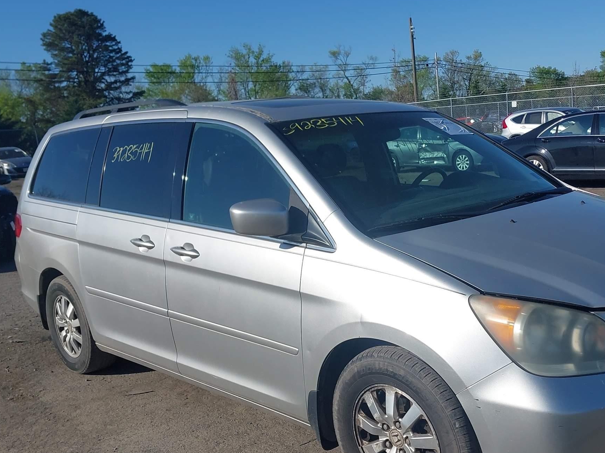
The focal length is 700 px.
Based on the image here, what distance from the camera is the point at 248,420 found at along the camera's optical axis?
14.2ft

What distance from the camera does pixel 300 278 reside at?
331 cm

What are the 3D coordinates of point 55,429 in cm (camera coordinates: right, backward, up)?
(-156, -450, -129)

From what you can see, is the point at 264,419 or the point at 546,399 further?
the point at 264,419

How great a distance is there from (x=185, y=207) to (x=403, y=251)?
159 cm

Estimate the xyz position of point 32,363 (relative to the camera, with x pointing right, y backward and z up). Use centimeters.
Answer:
(-220, -585, -113)

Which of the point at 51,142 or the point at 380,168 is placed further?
the point at 51,142

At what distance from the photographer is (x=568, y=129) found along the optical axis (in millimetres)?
13762

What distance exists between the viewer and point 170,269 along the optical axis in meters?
4.10

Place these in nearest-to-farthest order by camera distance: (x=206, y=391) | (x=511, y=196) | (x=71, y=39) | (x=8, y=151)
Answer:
(x=511, y=196) → (x=206, y=391) → (x=8, y=151) → (x=71, y=39)

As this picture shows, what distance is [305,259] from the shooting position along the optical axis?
332 cm

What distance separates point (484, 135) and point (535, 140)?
33.1ft

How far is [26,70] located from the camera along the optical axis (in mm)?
75075

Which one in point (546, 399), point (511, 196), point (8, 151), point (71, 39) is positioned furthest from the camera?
point (71, 39)

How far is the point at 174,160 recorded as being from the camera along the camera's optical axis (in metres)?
4.29

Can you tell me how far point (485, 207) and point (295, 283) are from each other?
108 cm

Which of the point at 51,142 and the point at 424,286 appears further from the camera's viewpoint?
the point at 51,142

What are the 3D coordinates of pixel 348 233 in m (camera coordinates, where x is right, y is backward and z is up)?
(0.21, -3.20, -0.03)

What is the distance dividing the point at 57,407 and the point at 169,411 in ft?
2.77

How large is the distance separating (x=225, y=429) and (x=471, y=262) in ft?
6.82

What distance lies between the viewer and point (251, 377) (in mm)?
3705

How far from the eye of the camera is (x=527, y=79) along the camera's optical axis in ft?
165

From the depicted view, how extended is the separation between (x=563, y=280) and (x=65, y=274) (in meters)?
3.67
